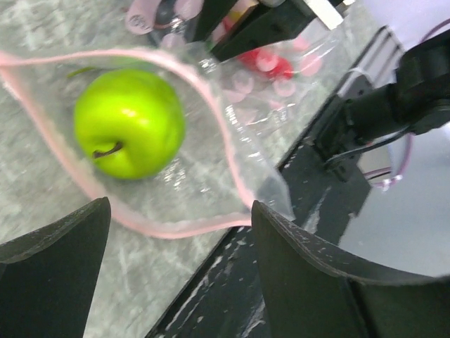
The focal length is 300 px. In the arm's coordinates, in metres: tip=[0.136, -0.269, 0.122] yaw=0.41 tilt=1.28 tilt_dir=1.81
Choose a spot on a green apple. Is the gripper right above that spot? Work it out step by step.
Green apple: at (129, 114)
Spot straight below the gripper: (116, 233)
Offset right in the image ≈ -0.020 m (measured parallel to the ground, though from here the point appears right of the landing spot)
Offset up in the image ≈ 0.063 m
Image right, in the arm's axes = (cos(yaw), sin(yaw)) = (cos(0.41), sin(0.41)) = (0.917, 0.399)
Image up, in the arm's axes = (-sin(yaw), cos(yaw)) = (-0.399, 0.917)
Move = offset right * image right + offset up * image up = -0.020 * (0.917, 0.399) + 0.063 * (-0.399, 0.917) = (-0.043, 0.050) m
Target = tip + move = (0.136, -0.269) + (-0.043, 0.050) = (0.093, -0.219) m
Distance to move = sqrt((-0.043)^2 + 0.050^2) = 0.066 m
Lined up (within 0.02 m)? 0.066 >= 0.02, so no
